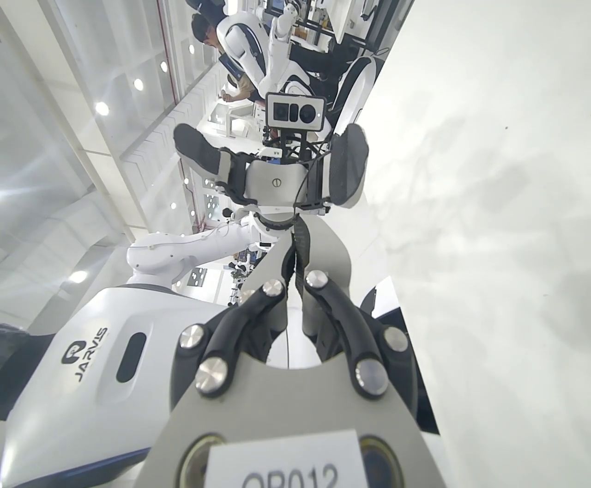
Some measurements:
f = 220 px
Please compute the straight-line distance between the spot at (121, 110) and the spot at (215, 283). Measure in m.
3.789 m
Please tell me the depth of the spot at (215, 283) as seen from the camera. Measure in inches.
190.6 in
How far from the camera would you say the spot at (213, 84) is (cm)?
539.5 cm
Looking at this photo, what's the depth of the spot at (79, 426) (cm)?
26.9 cm
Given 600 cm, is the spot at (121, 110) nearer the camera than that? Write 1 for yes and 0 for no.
1
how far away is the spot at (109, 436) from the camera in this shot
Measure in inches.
11.0 in
